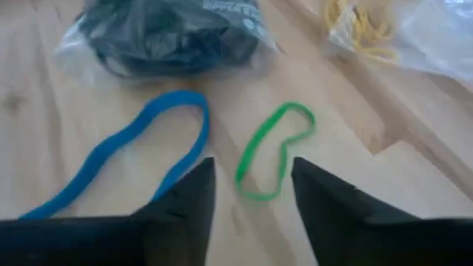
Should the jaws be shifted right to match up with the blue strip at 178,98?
no
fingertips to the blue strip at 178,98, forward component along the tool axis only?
Approx. 76 millimeters.
